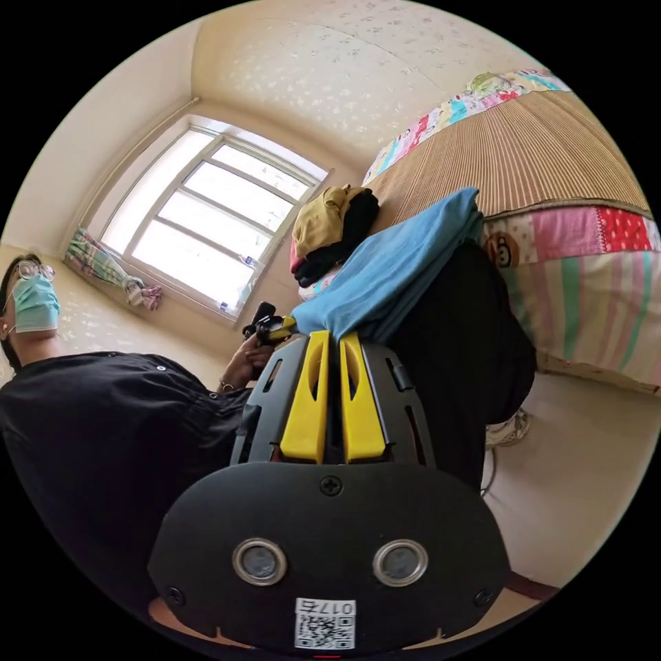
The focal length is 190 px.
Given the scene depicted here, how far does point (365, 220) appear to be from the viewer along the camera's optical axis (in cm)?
63.2

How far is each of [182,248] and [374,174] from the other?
1690 mm

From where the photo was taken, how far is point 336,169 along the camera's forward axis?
1503 millimetres

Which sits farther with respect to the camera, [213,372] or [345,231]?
[213,372]

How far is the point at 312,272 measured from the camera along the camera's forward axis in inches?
34.49

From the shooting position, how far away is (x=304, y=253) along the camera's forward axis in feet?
2.256

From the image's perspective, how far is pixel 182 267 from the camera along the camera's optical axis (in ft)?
4.420

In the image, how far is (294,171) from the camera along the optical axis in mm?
1560

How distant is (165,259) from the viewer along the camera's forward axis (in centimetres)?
127.4

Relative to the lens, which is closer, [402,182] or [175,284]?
[402,182]

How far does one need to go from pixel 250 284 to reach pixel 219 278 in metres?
0.302

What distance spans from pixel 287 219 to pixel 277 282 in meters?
0.659

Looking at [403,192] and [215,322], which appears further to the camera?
[215,322]

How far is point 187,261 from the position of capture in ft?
4.463

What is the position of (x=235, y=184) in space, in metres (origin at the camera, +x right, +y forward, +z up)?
(-0.934, 1.406, 1.506)

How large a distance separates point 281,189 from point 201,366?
5.903 ft

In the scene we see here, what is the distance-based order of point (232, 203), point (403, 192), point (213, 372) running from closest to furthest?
point (403, 192) < point (213, 372) < point (232, 203)

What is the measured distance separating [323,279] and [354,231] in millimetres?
295

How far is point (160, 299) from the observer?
1.158 m

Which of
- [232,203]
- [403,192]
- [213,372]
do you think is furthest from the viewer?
[232,203]

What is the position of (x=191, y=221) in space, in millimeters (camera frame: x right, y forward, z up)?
(-1278, 1317, 1070)

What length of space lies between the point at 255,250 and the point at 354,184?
119.8 centimetres

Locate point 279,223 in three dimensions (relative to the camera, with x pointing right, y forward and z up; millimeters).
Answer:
(-484, 1622, 1086)
